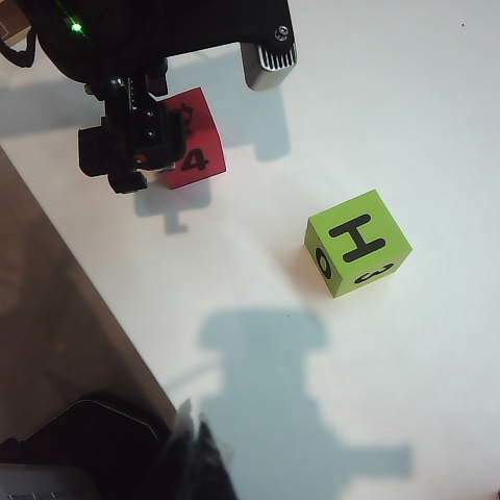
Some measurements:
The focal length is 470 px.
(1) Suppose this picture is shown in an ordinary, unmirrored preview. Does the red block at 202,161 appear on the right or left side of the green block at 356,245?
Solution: Left
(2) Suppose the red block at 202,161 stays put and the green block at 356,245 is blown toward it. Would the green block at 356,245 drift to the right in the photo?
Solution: No
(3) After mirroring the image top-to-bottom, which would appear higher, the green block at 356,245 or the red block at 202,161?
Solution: The green block
